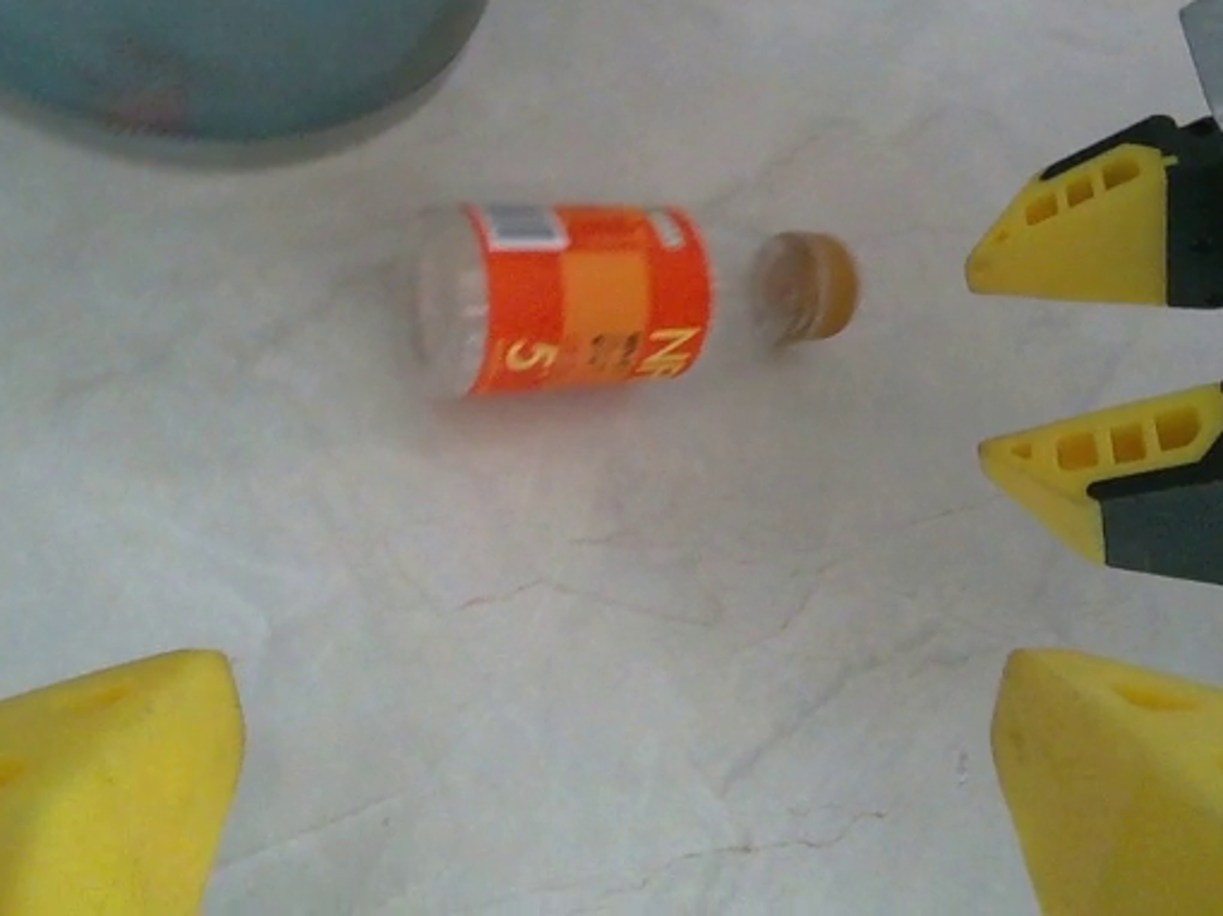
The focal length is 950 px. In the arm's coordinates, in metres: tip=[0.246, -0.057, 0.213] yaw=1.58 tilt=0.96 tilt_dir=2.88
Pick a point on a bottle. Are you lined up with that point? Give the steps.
Bottle: pixel (535, 298)
Where the gripper would land, going straight down: (354, 765)
Error right in the image ≈ 0.029 m
Error up in the image ≈ 0.119 m
Image right, in the arm's axes = (cos(yaw), sin(yaw)) = (cos(1.58), sin(1.58)) = (-0.009, 1.000)
Image up, in the arm's axes = (-sin(yaw), cos(yaw)) = (-1.000, -0.009)
Move = error right * image right + error up * image up = 0.029 * (-0.009, 1.000) + 0.119 * (-1.000, -0.009) = (-0.119, 0.028) m
Goal = tip + move = (0.246, -0.057) + (-0.119, 0.028) = (0.127, -0.029) m
Length of the move = sqrt((-0.119)^2 + 0.028^2) = 0.122 m
Lined up (within 0.02 m)? 0.122 >= 0.02, so no
